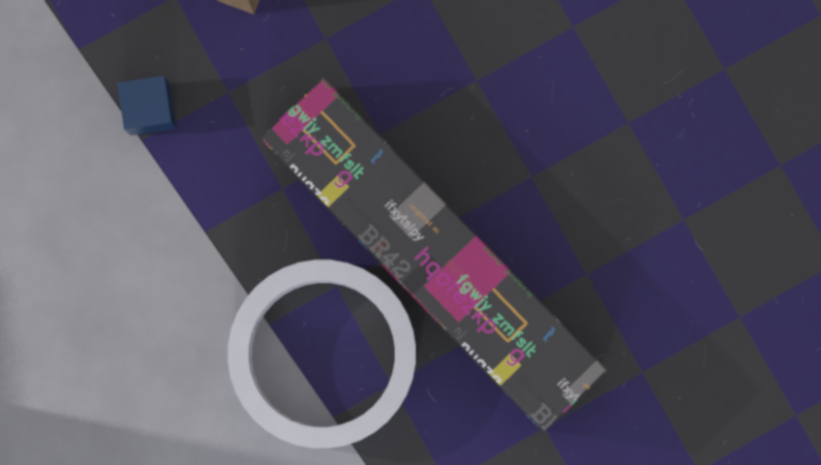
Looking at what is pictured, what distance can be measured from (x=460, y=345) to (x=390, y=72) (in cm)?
15.2

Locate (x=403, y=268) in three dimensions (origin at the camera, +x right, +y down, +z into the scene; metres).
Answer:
(-0.004, 0.019, 0.986)

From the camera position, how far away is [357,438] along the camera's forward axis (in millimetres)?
993

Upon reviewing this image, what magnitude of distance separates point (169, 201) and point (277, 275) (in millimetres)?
75

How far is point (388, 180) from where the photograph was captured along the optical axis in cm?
99.0

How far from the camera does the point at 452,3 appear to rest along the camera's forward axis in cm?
103.6

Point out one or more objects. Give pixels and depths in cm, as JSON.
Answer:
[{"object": "cube", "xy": [146, 106], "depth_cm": 100.6}]

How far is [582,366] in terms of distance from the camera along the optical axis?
98.3 centimetres

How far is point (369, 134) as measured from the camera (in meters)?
0.991

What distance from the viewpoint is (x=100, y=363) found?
1020mm

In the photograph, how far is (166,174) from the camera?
102.8cm

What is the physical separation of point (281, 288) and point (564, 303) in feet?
0.495

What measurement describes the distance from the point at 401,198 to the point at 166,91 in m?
0.136

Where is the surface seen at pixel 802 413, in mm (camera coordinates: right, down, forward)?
(206, 95, 1019)

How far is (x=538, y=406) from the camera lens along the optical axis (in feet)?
3.218
